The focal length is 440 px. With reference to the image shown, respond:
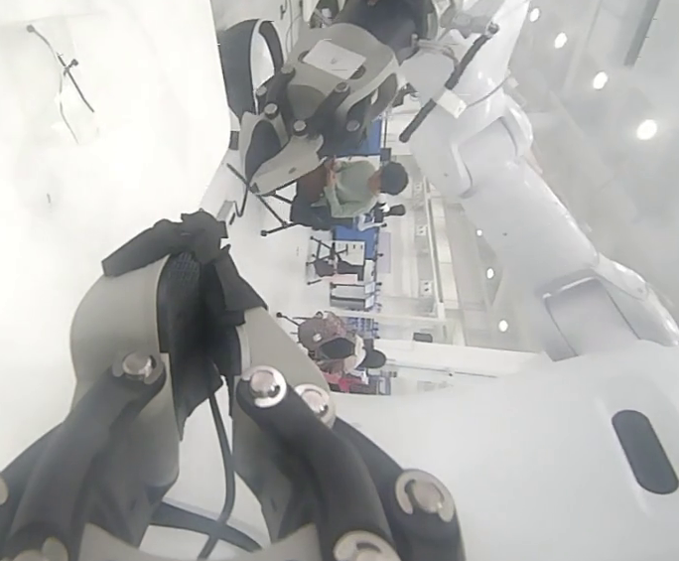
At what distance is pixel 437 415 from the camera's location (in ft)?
1.672

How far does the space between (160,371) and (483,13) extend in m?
0.356

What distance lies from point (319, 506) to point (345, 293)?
5.820 metres

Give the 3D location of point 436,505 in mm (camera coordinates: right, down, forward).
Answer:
(14, 36, 80)

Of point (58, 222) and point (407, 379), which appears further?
point (407, 379)

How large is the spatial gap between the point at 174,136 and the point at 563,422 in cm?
53.0

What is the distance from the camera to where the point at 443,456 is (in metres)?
0.471

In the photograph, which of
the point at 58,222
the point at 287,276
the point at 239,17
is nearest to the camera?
the point at 58,222

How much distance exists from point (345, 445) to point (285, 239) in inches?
178.53

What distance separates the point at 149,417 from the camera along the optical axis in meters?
0.082

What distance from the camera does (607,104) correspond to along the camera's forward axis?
6151 mm

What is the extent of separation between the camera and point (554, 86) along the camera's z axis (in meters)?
6.530

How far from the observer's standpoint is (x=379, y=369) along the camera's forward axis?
18.129ft

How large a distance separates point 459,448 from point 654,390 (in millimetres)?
161

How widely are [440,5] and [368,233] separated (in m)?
5.582

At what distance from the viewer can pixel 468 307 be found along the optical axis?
20.674 ft

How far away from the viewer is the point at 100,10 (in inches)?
15.10

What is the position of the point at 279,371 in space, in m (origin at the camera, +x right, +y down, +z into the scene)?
(-0.014, 0.020, 0.096)

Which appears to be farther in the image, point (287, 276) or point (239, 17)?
point (287, 276)

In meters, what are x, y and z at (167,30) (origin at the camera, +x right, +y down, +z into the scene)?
(-0.222, -0.326, 0.529)

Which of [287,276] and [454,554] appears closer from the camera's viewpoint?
[454,554]

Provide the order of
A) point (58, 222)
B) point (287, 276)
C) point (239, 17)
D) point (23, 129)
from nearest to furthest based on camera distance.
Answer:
point (23, 129) → point (58, 222) → point (239, 17) → point (287, 276)

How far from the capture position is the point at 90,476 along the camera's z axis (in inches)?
2.60
